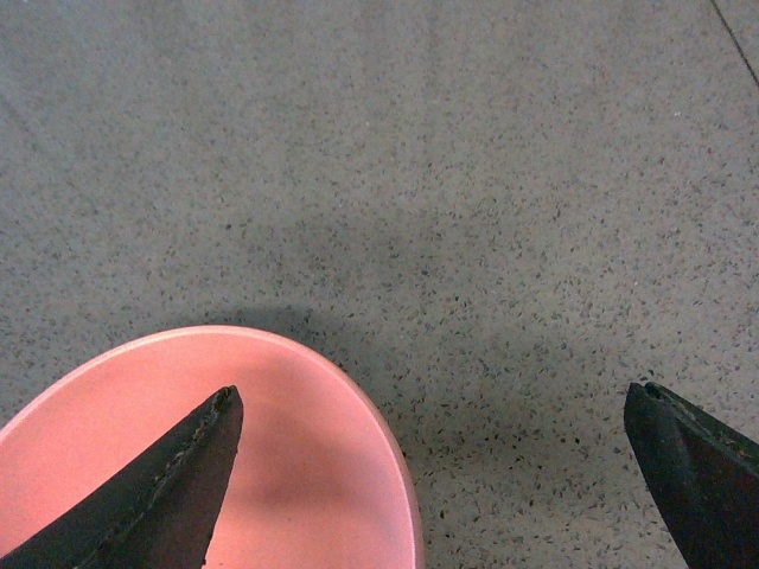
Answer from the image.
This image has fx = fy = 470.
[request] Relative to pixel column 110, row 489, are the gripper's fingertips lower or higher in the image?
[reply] Higher
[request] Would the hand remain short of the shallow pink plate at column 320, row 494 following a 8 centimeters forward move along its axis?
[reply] No
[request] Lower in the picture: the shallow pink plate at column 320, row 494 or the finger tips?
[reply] The shallow pink plate at column 320, row 494
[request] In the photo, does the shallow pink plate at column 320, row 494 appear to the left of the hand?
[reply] Yes
